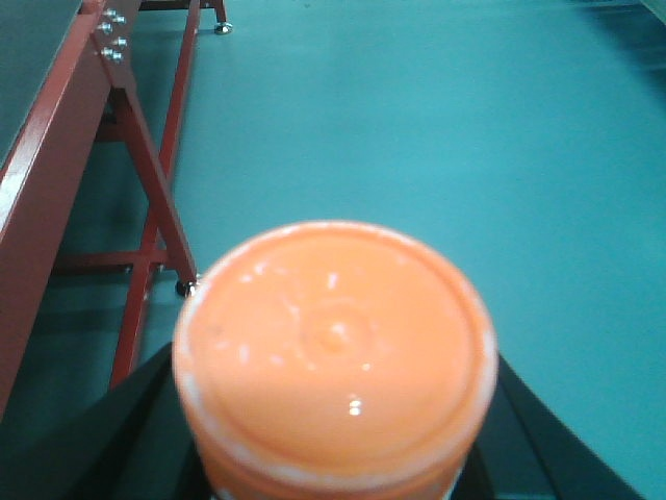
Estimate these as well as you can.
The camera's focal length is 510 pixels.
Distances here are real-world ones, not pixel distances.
| distance between pixel (289, 236) and pixel (427, 232) | 1.45 m. |
| pixel (211, 56)–the round orange-topped jar near (333, 333) distance | 2.28 m. |
| distance from pixel (292, 257) to pixel (230, 154) | 1.68 m. |
| the round orange-topped jar near (333, 333) z-depth | 0.09 m. |
| depth reading for pixel (211, 56) | 2.20 m. |
| estimated depth of pixel (230, 154) | 1.73 m. |
